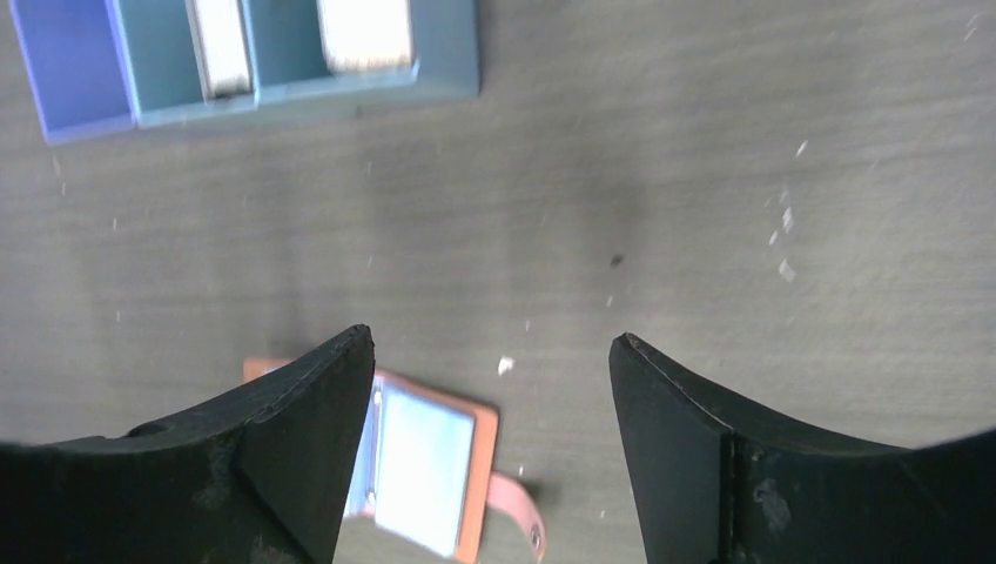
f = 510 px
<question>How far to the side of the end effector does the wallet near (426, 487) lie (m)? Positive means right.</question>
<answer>-0.041</answer>
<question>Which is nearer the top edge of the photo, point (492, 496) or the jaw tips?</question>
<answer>The jaw tips.</answer>
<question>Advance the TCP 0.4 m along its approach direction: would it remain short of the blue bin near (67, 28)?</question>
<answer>Nope.</answer>
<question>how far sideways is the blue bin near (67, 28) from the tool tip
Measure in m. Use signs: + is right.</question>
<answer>-0.222</answer>
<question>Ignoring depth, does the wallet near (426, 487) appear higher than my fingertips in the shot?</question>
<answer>Nope.</answer>
